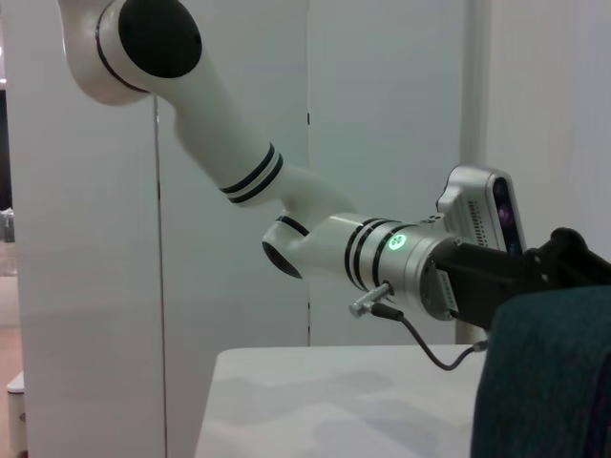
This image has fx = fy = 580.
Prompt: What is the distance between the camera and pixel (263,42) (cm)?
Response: 144.9cm

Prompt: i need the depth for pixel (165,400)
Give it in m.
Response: 1.595m

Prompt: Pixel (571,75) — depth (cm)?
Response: 93.2cm

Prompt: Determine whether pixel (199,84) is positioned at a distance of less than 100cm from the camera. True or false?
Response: true

